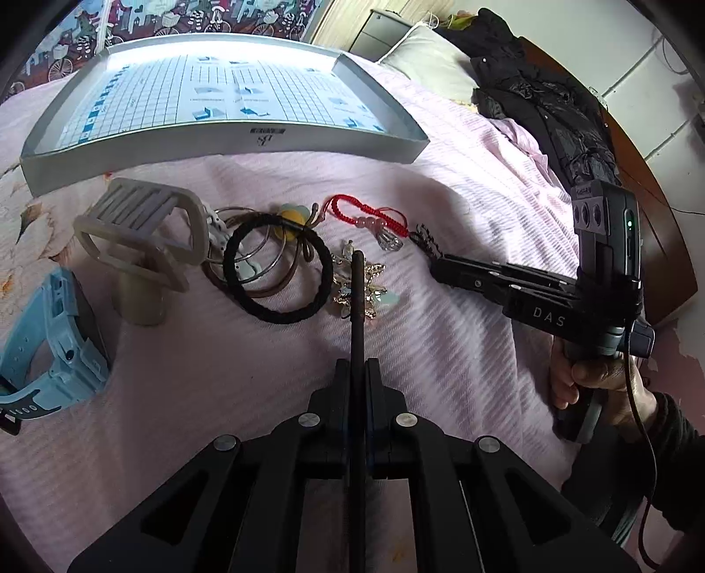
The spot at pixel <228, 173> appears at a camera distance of 15.2 centimetres.
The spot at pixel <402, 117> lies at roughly 25.4 centimetres from the camera.
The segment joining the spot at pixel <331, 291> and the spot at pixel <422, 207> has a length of 13.5 centimetres.
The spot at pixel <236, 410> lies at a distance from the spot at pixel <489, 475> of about 9.5 centimetres.
